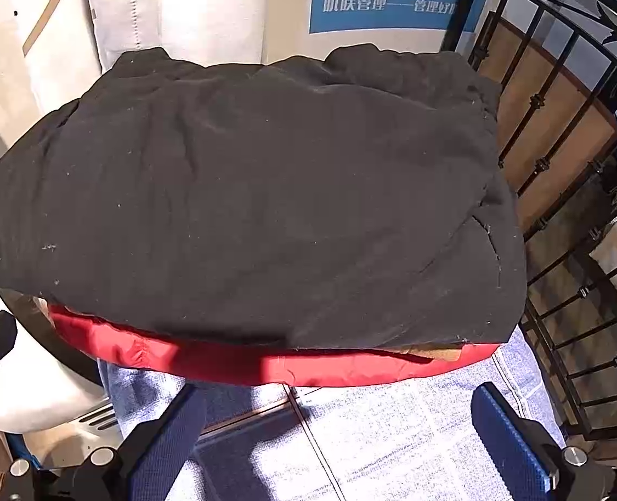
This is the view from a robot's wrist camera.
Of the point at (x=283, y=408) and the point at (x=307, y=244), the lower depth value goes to the point at (x=307, y=244).
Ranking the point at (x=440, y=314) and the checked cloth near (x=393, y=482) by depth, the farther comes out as the checked cloth near (x=393, y=482).
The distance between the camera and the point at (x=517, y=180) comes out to 36.1 inches.
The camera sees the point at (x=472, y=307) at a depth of 8.4 inches.
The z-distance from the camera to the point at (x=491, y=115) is 10.3 inches.
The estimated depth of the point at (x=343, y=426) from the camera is 17.2 inches.
